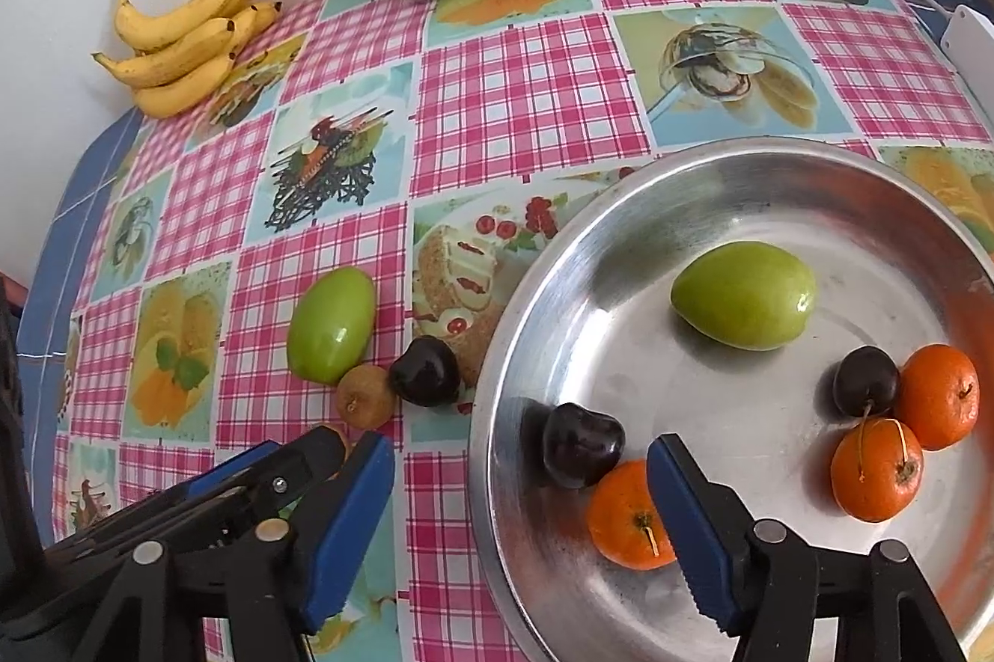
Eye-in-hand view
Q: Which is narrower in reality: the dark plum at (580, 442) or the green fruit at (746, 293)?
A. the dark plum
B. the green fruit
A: A
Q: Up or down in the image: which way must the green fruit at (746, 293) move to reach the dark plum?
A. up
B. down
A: B
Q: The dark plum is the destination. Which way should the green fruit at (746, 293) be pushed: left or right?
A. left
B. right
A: A
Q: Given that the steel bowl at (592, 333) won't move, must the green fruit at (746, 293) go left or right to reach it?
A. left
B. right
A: A
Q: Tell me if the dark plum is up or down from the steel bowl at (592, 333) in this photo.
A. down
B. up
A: A
